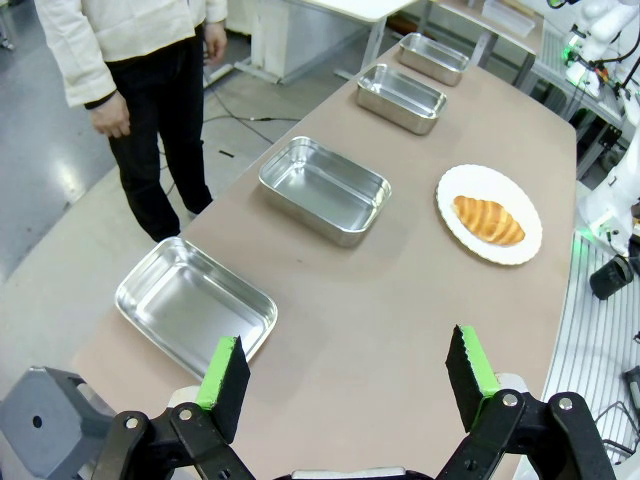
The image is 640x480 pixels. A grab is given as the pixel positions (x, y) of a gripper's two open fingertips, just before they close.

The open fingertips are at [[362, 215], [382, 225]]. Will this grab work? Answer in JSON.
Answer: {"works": true}

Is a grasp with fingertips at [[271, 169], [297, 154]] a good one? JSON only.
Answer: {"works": false, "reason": "too_narrow"}

